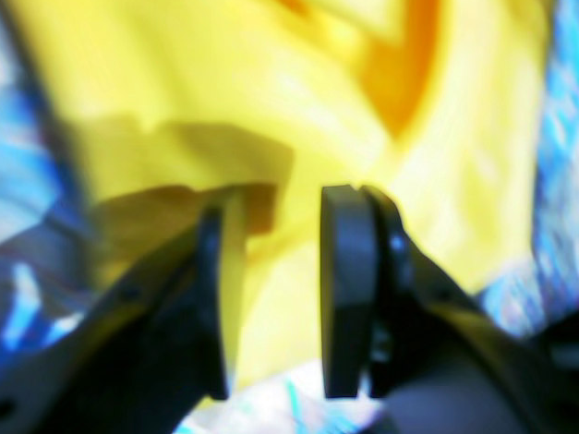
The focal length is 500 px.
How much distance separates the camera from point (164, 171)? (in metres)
approximately 0.157 m

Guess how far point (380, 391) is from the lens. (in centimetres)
approximately 9.7 cm

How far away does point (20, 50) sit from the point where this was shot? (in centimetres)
approximately 13.5 cm

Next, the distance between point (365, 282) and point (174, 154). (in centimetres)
approximately 8.8 cm

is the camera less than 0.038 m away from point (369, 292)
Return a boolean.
false

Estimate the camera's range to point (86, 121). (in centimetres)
approximately 14.4 cm

